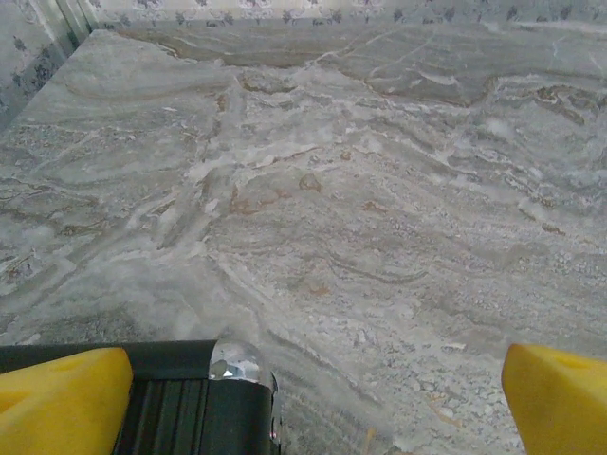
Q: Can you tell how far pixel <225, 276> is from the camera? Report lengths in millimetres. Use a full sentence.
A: The range from the camera to pixel <225, 276> is 195 millimetres.
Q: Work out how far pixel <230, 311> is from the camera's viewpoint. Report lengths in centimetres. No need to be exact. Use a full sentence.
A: Relative to the camera, pixel <230, 311> sits at a depth of 18 centimetres.
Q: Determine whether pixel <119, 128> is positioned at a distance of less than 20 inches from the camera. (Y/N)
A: Y
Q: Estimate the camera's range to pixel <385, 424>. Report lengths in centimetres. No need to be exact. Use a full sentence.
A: From the viewpoint of this photo, pixel <385, 424> is 15 centimetres away.
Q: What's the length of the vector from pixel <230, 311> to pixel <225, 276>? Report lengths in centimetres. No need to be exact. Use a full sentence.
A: The estimated distance from pixel <225, 276> to pixel <230, 311> is 2 centimetres.
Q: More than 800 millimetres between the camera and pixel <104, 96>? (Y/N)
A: N
